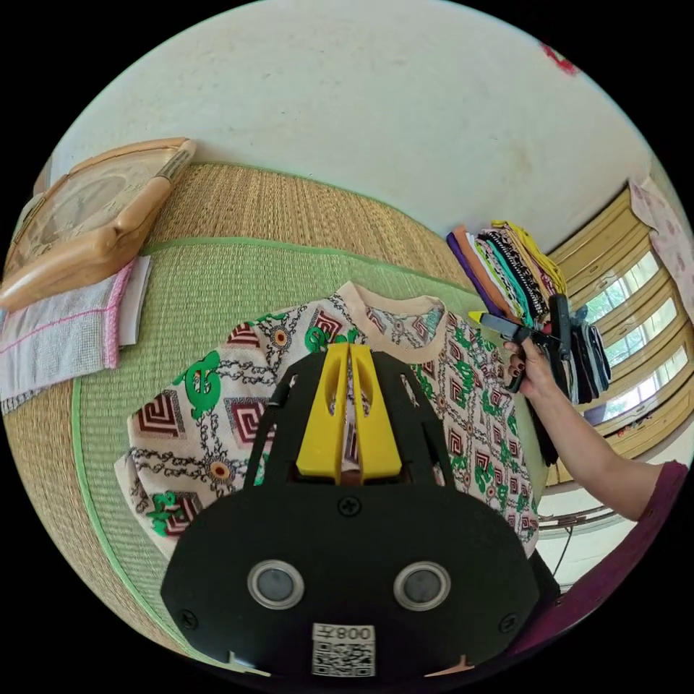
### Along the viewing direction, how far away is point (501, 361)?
61.7 centimeters

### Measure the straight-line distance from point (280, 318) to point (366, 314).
15.2 centimeters

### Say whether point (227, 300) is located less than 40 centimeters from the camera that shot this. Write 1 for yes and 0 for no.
1

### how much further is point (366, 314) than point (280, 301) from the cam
6.5 centimeters

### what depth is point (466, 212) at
76.3 centimeters

